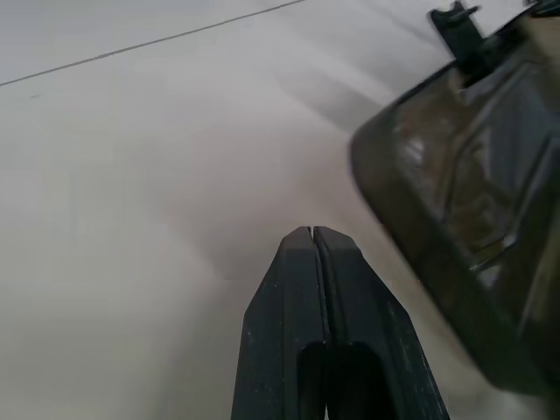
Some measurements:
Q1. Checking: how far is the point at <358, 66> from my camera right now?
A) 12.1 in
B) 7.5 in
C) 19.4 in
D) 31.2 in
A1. B

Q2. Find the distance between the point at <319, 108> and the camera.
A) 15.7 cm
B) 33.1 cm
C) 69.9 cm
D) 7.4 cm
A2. A

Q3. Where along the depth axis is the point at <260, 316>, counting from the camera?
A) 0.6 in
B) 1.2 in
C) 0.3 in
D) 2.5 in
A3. D

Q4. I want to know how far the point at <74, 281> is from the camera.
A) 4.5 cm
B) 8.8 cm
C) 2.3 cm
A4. B

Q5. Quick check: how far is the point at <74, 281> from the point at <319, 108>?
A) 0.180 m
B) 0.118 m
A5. B

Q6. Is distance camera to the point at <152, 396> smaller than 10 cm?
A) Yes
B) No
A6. A

